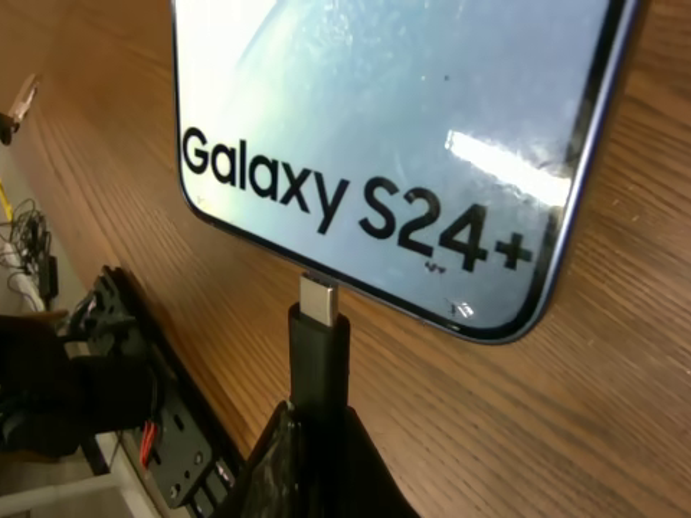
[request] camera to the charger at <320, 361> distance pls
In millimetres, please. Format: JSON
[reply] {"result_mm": 86}
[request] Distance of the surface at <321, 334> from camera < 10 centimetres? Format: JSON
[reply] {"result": true}
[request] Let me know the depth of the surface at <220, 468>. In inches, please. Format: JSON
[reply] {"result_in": 14.0}
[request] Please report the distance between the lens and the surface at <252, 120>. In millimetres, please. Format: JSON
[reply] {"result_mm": 77}
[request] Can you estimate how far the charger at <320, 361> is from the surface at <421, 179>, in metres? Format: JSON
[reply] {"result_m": 0.041}
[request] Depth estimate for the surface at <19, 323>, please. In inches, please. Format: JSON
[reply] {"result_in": 12.6}
